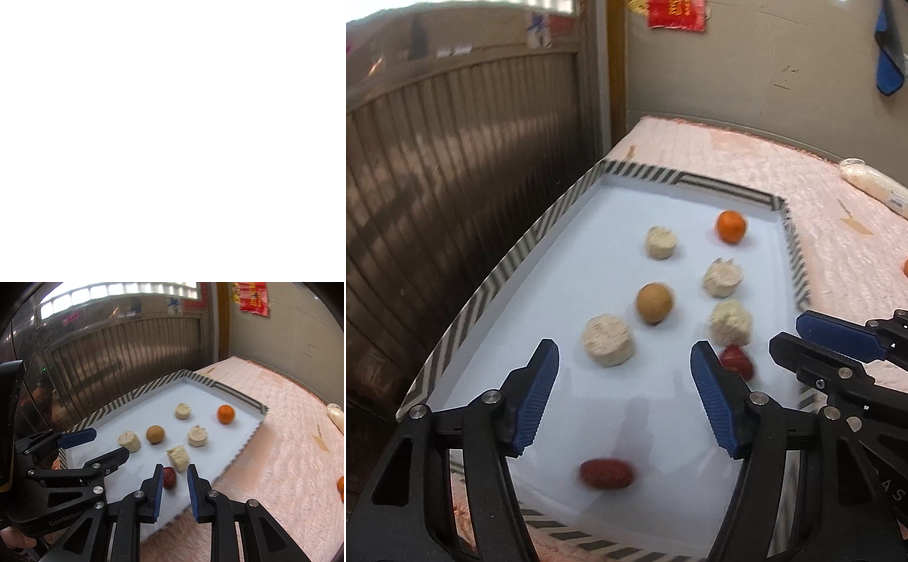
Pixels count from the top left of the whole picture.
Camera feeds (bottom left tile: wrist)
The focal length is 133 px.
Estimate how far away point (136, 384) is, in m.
0.429
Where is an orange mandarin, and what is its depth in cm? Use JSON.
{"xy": [225, 413], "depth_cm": 20.4}
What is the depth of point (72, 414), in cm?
30.1
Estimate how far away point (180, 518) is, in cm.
12.9
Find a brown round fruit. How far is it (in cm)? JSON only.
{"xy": [155, 434], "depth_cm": 18.8}
